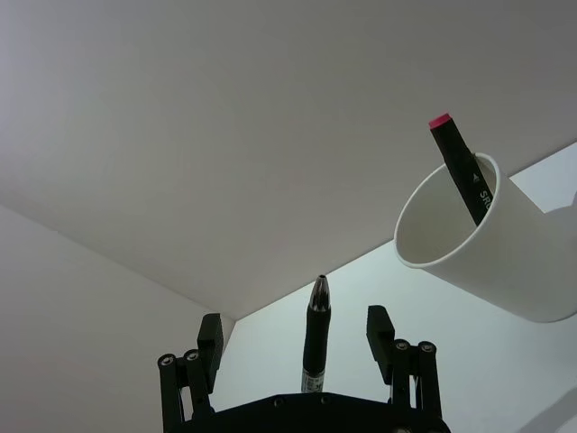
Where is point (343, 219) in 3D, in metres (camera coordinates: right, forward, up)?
(0.079, 0.489, -0.004)

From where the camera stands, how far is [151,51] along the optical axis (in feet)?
1.196

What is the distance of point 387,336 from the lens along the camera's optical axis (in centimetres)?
15.5

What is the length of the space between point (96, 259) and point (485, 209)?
75.6 cm

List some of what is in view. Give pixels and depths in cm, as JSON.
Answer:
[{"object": "red-capped black marker", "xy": [462, 166], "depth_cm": 23.7}]

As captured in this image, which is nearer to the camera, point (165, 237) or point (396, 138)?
point (396, 138)

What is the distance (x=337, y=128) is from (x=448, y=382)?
26.6cm

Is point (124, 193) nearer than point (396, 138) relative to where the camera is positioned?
No

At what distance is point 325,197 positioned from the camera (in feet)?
1.526

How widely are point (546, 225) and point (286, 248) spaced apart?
0.398 metres

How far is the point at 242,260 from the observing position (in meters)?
0.656

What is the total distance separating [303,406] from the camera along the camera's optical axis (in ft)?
0.362

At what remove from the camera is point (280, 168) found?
446mm

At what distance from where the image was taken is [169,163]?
1.635ft

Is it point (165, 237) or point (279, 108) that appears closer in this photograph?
point (279, 108)

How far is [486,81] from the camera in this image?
0.968ft

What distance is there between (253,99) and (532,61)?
248 millimetres

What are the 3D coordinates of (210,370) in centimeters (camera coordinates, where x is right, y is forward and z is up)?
(-3.2, 14.9, -6.4)
